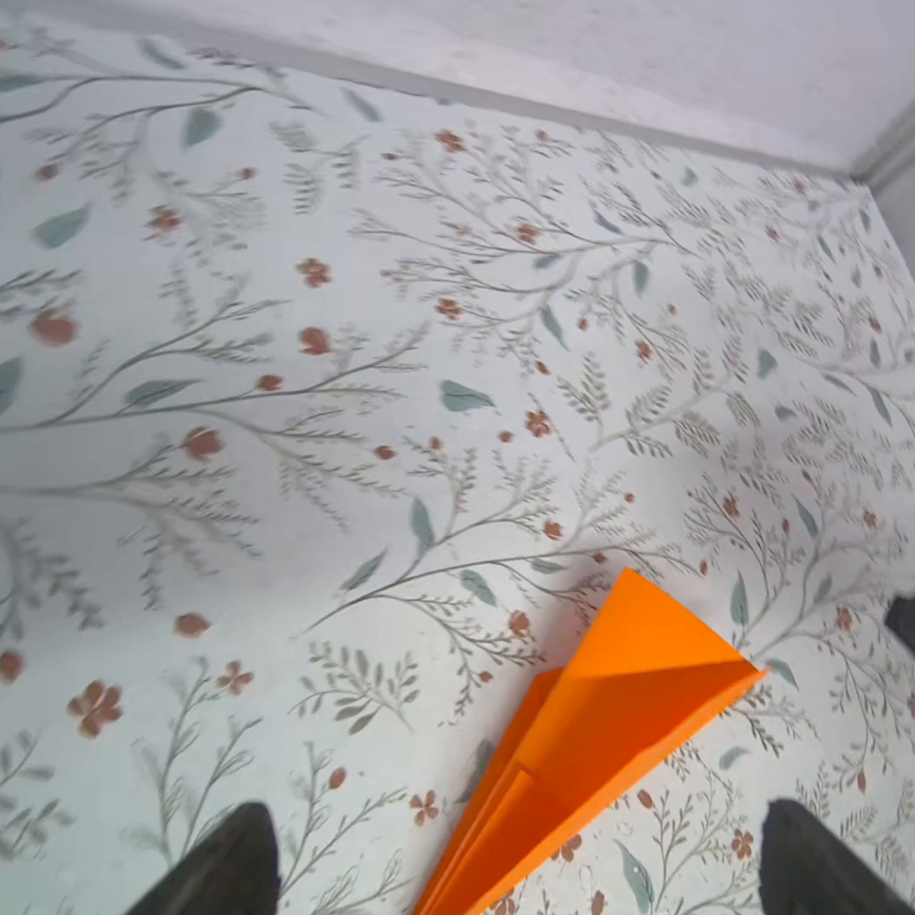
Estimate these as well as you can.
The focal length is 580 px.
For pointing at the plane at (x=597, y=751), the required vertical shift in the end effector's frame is down.
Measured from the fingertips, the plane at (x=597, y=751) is 173 mm away.
